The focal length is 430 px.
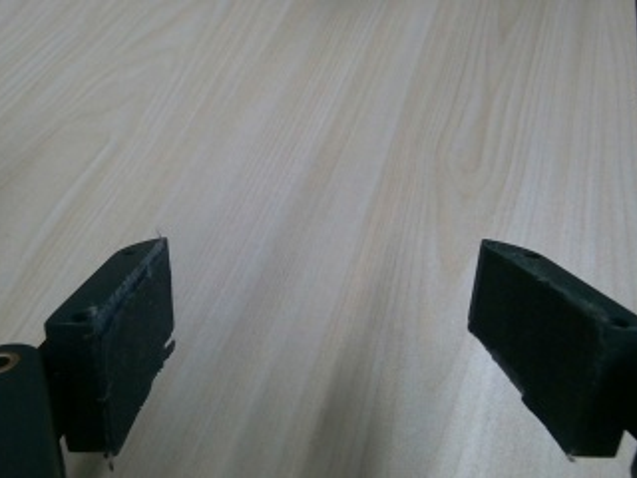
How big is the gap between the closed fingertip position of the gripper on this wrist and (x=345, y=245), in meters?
0.06

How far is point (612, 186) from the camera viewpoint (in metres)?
0.19

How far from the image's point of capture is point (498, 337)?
0.09 metres

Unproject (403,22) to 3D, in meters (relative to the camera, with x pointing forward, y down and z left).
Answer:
(0.249, -0.123, -0.048)

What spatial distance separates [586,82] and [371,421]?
0.658 feet

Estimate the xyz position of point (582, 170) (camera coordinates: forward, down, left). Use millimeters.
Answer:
(196, -30, -114)

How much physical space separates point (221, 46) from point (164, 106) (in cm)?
5.3

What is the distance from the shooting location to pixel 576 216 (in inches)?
7.23

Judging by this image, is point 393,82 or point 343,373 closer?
point 343,373

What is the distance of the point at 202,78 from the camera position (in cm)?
22.0

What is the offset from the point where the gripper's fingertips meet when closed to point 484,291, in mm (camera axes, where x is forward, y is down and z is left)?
(-17, 4, -35)

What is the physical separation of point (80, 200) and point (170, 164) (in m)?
0.04

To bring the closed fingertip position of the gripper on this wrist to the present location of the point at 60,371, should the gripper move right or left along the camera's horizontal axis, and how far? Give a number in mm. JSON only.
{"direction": "left", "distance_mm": 41}

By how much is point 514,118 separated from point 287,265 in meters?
0.13

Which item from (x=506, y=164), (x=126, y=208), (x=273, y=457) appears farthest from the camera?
(x=506, y=164)

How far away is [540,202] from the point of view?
187mm

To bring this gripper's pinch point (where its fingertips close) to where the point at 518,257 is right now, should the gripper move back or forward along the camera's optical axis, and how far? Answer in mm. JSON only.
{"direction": "back", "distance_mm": 24}

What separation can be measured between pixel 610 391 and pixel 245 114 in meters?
0.18

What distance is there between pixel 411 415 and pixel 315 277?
0.187 ft

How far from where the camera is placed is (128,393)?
0.241ft

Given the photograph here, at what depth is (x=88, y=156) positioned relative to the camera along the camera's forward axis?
19.0 cm

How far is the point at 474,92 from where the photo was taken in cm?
22.1

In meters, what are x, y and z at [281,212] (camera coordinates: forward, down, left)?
(0.178, -0.011, 0.016)

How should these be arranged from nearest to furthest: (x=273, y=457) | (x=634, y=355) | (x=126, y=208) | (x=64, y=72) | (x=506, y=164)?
(x=634, y=355) → (x=273, y=457) → (x=126, y=208) → (x=506, y=164) → (x=64, y=72)

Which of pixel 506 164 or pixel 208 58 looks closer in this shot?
pixel 506 164

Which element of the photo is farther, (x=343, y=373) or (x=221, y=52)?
(x=221, y=52)

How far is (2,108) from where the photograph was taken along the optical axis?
20.4cm
